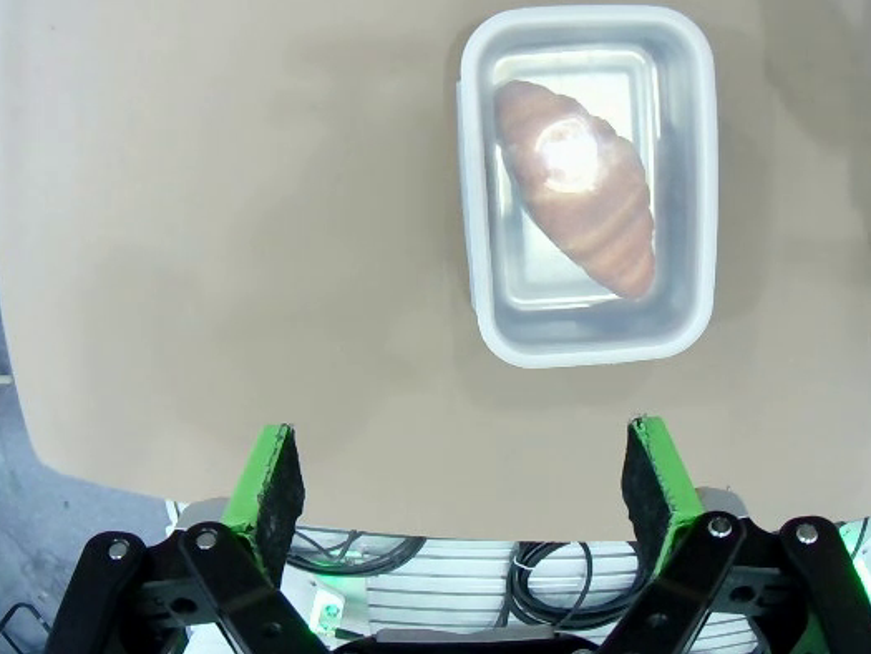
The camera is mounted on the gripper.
Suppose the container seen at 632,63 moved straight down the image without any sideways drift. Would it end up in the left half of the frame?
Answer: no
If the camera pans left, does the container seen at 632,63 leave the frame later or earlier than whatever is at the centre right now?
Answer: earlier
